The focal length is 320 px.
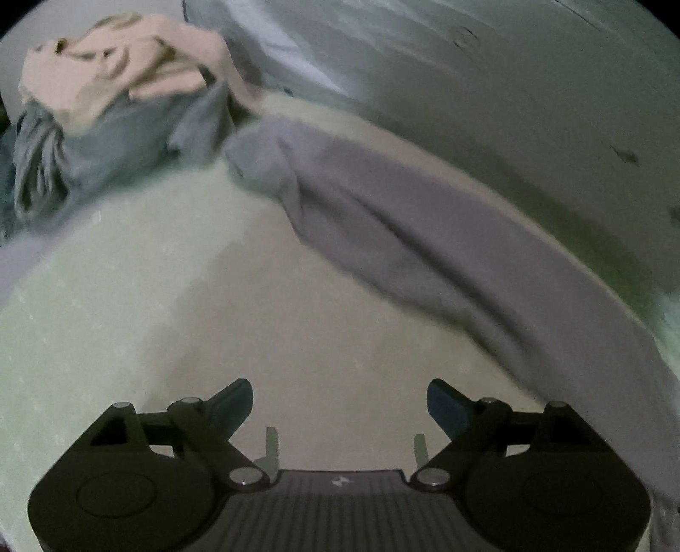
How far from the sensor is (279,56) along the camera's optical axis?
0.36 metres

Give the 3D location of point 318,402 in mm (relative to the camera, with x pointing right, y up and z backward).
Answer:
(-12, -65, -198)

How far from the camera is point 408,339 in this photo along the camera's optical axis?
23.0 cm

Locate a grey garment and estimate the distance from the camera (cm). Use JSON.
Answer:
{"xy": [425, 238], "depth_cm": 28.4}

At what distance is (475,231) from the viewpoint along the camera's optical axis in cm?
30.0

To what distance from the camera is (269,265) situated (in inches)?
9.90

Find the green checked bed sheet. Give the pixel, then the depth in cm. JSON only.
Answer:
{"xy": [149, 297], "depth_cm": 22.2}

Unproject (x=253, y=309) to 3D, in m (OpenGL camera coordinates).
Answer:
(-0.062, -0.006, -0.228)

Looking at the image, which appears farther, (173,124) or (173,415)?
(173,124)

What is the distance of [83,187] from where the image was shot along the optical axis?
25.3 centimetres

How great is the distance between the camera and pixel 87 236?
9.71 inches

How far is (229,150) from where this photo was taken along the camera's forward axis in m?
0.34

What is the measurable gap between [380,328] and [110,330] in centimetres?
21.3

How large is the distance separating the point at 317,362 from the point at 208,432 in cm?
14.0

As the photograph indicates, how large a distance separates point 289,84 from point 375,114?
0.15 m

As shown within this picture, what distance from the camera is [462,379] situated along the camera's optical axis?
0.22 m

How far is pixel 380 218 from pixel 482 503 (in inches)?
10.96

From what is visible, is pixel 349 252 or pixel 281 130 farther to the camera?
pixel 281 130

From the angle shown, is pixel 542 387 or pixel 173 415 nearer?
pixel 173 415
